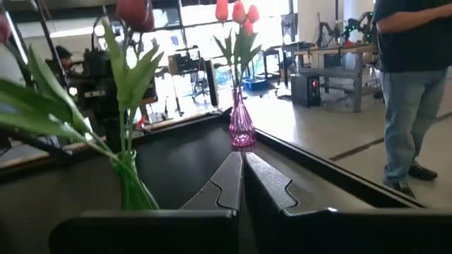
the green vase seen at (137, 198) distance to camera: 31.9 centimeters.
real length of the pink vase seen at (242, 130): 14.9 centimeters.
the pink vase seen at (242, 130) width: 5.1 centimeters.
